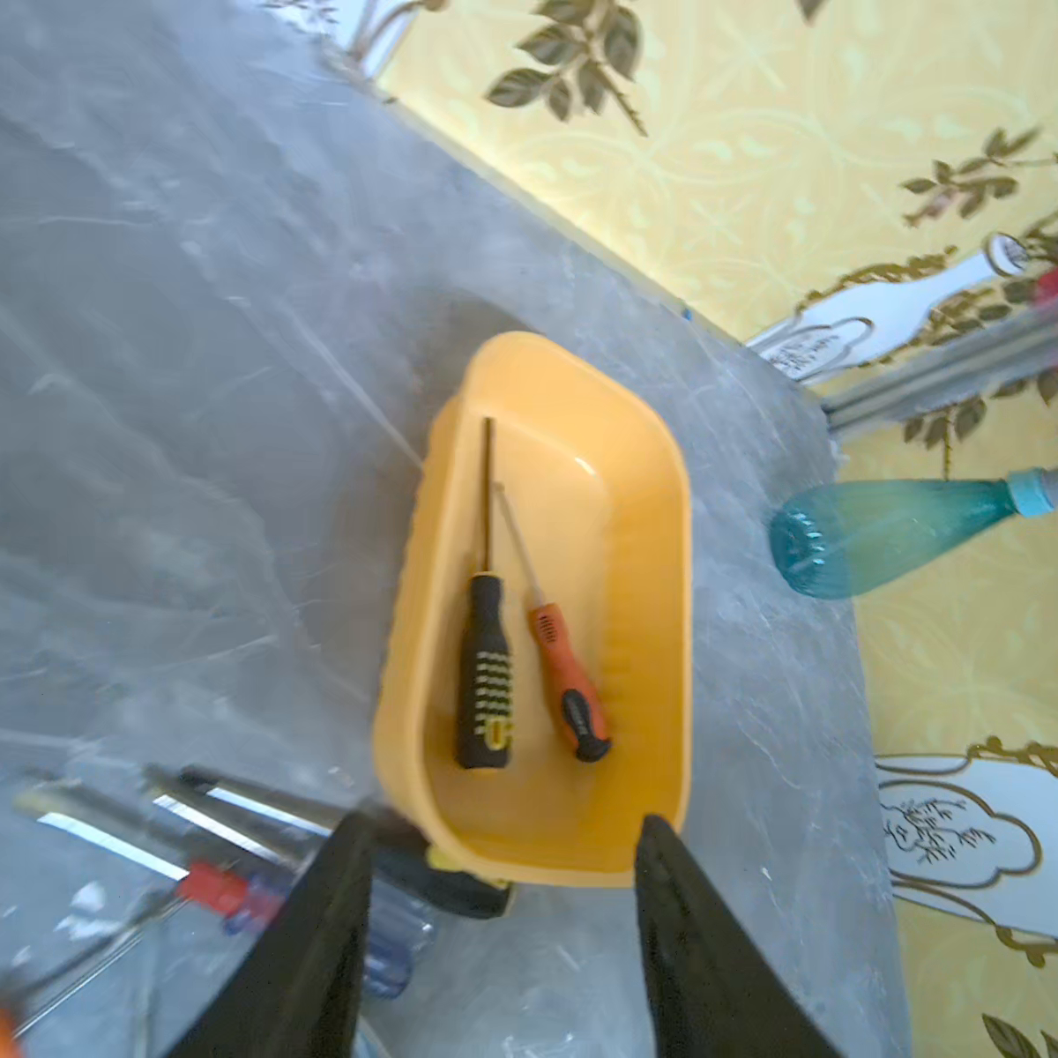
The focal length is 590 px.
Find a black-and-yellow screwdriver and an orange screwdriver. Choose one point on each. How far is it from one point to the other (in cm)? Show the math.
Black-and-yellow screwdriver: pixel (487, 666), depth ~ 29.6 cm
Orange screwdriver: pixel (563, 674), depth ~ 33.4 cm
Offset in the image plane ~ 4.5 cm
Depth offset = 33.4 - 29.6 = 3.8 cm
Distance = sqrt(offset in the image plane**2 + depth offset**2) = sqrt(4.5**2 + 3.8**2) = 5.9 cm
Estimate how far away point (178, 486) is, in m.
0.264
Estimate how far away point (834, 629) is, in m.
0.559
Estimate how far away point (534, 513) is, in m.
0.374
